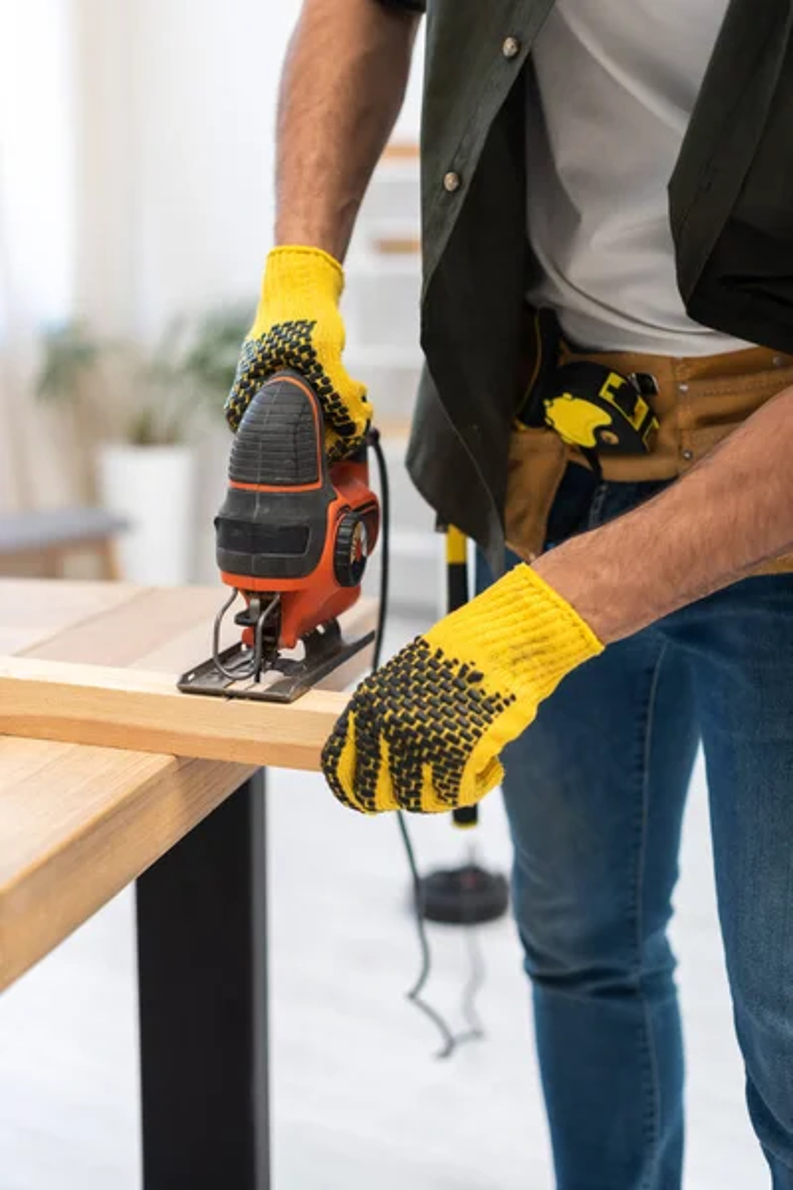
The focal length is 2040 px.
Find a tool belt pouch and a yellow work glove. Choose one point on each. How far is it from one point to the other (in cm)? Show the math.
Tool belt pouch: at (567, 429), depth ≈ 139.6 cm
Yellow work glove: at (456, 701), depth ≈ 120.0 cm
Offset in the image plane ≈ 19.4 cm
Depth offset = 139.6 - 120.0 = 19.6 cm
Total distance = sqrt(offset in the image plane^2 + depth offset^2) = sqrt(19.4^2 + 19.6^2) = 27.6 cm
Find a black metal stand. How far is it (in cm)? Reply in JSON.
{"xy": [205, 1006], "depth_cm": 148.4}
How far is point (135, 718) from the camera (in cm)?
125.0
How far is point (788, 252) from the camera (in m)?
1.24
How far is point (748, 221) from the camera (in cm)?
123.4
